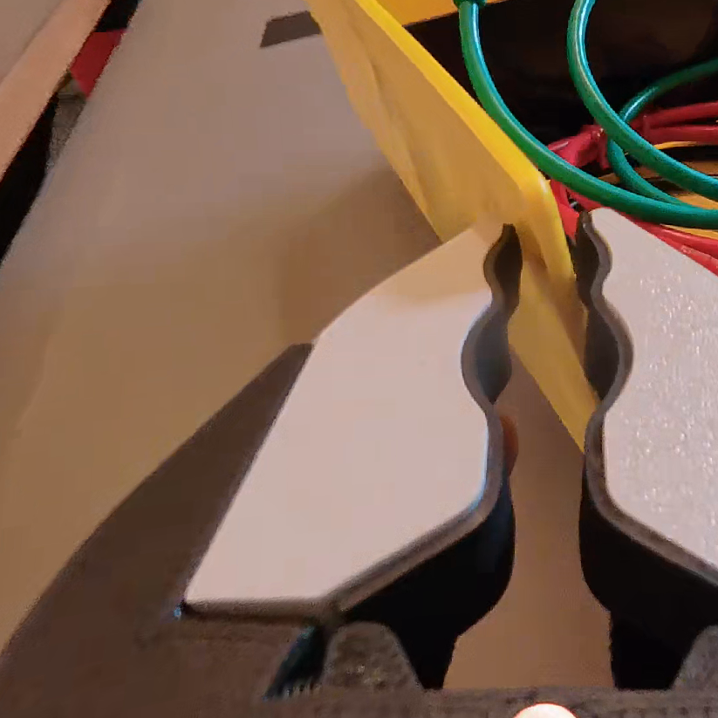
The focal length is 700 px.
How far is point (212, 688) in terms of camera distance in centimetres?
6.6

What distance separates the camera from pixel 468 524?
7.2cm

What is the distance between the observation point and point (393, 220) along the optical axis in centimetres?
35.1

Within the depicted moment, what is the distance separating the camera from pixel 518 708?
55mm

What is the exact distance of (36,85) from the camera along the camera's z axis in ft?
1.631

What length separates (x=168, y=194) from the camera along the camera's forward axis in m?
0.435

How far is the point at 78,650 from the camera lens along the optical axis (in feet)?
0.234

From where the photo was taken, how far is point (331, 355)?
97mm

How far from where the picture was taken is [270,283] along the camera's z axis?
35.4cm
